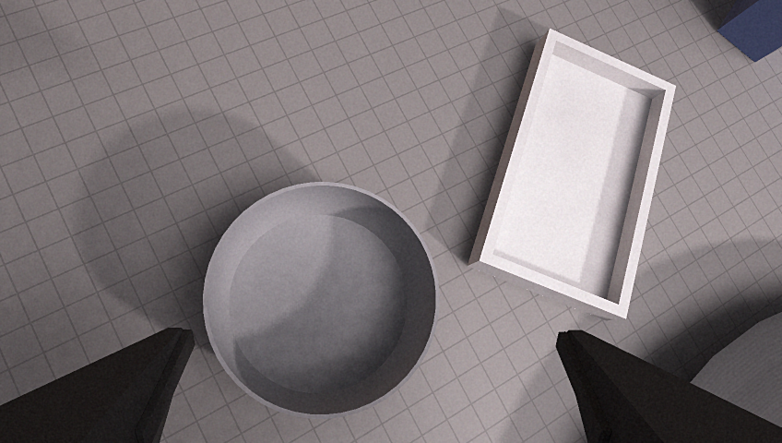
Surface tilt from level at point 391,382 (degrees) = 85
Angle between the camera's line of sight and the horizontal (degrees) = 73
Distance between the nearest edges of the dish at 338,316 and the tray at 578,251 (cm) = 2
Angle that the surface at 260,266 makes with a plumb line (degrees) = 90
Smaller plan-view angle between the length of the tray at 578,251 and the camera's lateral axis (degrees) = 71
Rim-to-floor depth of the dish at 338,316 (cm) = 2
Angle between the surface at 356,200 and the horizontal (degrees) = 83
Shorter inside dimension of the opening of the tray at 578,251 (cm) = 5
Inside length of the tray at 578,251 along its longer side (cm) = 9
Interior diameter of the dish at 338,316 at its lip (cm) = 6
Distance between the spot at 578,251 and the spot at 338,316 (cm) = 9
